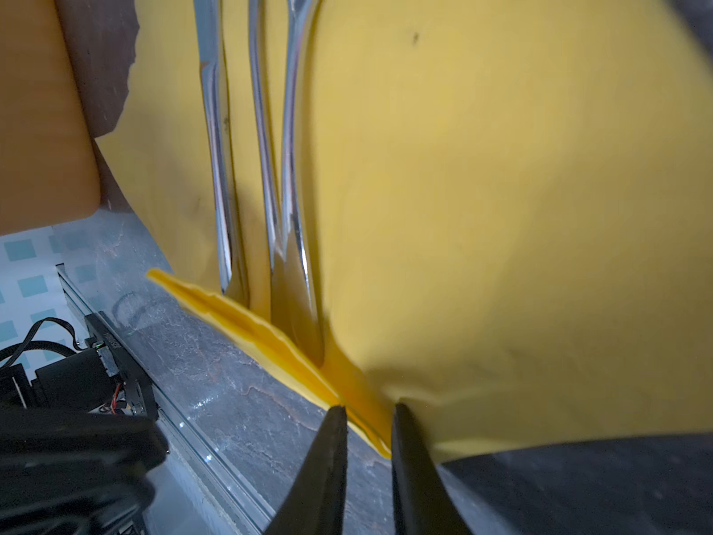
lens-to-spot at (555,323) distance:
0.06 m
lens-to-spot at (570,141) distance:
0.05 m
lens-to-spot at (222,152) distance:
0.11 m
lens-to-spot at (568,355) distance:
0.06 m
lens-to-spot at (271,143) distance:
0.10 m
